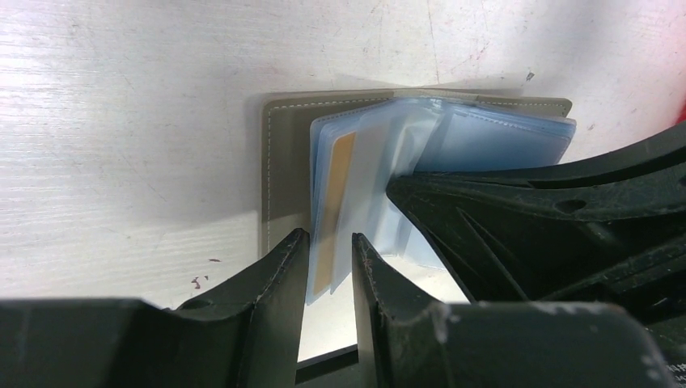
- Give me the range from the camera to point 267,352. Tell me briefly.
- Depth: 7.4 cm.
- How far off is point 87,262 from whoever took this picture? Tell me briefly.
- It's 14.0 cm away.
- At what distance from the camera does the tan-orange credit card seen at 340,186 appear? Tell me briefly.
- The camera is 14.9 cm from the tan-orange credit card seen at 340,186.
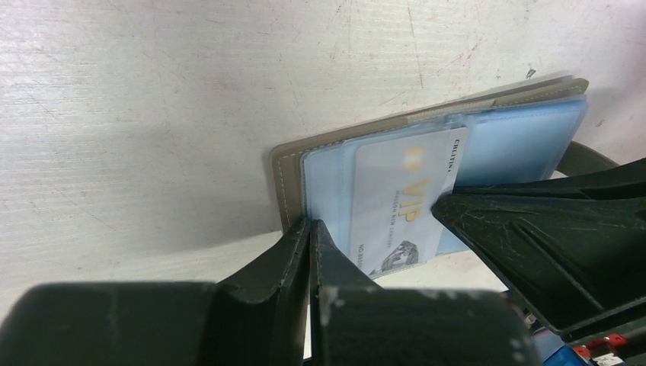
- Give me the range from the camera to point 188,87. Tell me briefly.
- Depth: 9.8 cm.
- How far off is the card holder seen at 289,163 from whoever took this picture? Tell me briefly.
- It's 12.8 cm away.
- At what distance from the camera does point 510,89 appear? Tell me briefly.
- The camera is 15.3 cm from point 510,89.
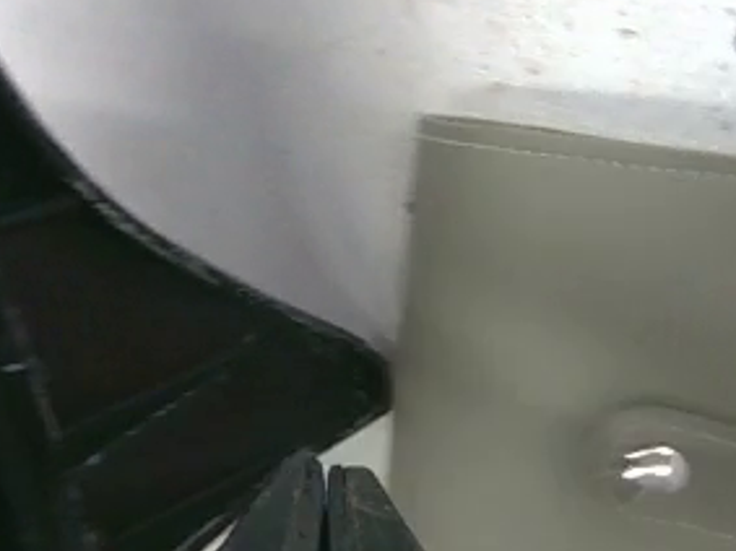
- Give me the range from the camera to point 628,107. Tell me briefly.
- Depth: 20.3 cm.
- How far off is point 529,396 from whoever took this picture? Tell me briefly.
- It's 22.1 cm away.
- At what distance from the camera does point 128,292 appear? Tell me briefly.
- The camera is 18.6 cm from point 128,292.
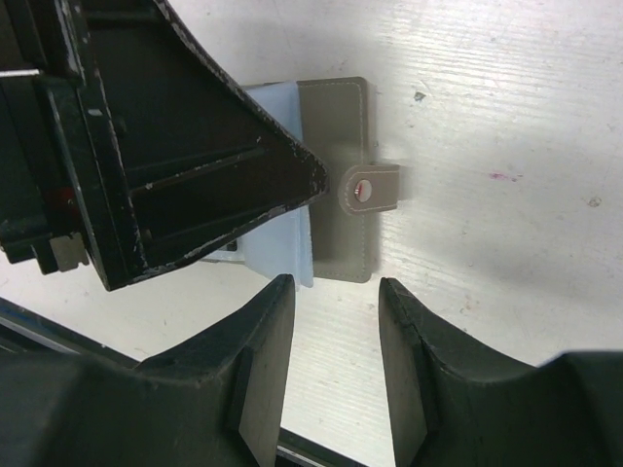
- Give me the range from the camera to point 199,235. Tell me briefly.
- Depth: 13.1 cm.
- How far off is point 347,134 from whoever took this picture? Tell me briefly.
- It's 20.7 cm away.
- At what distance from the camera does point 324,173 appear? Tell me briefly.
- The camera is 16.1 cm from point 324,173.
